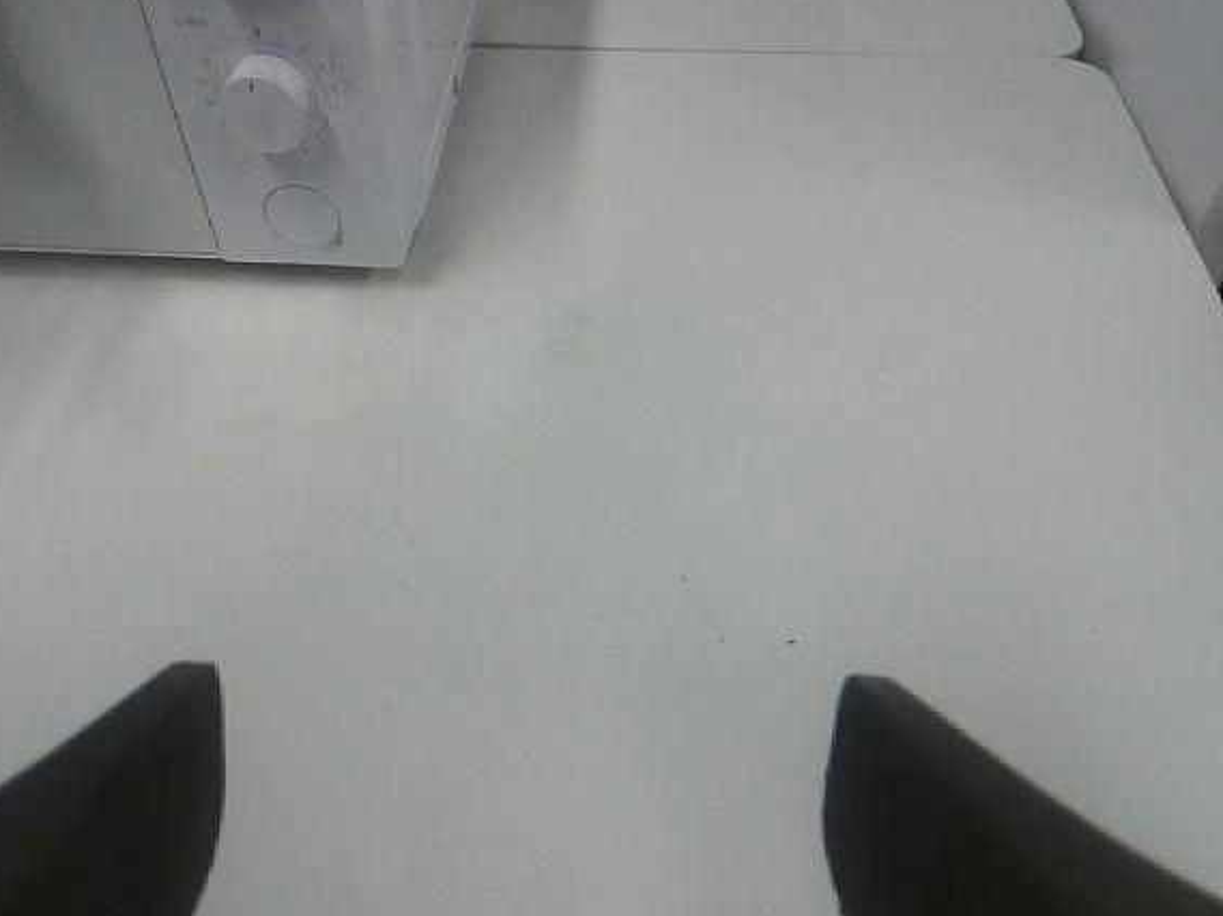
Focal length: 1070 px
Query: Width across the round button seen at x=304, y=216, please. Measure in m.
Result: 0.035
